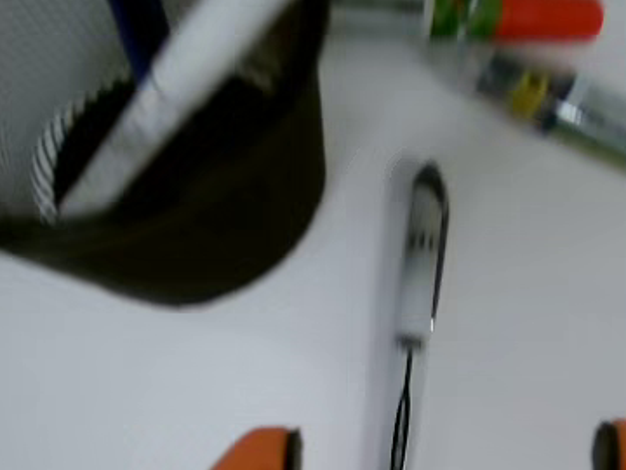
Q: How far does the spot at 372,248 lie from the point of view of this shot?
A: 18.6 cm
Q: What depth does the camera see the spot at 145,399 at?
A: 17.8 cm
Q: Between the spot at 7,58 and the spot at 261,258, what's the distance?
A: 7.9 cm
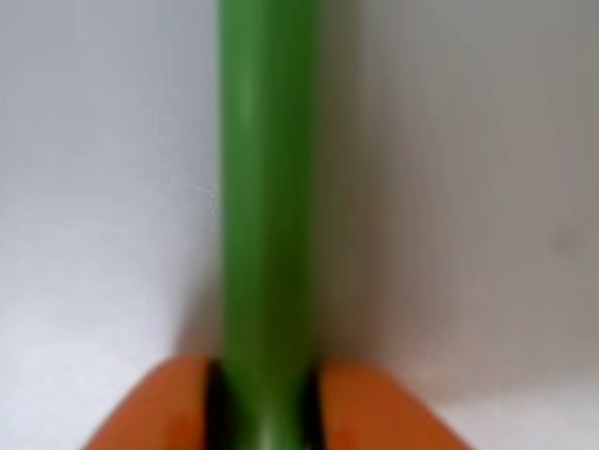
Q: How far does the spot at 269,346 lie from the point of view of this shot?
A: 10.1 cm
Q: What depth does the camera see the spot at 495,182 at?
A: 12.7 cm
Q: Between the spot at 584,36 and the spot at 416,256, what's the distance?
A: 4.6 cm
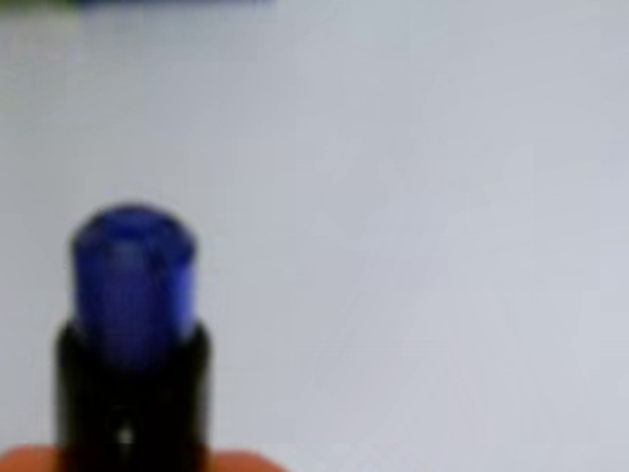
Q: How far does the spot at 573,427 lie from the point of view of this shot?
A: 18.2 cm
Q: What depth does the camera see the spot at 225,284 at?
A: 16.7 cm
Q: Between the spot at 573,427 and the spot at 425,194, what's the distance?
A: 5.9 cm
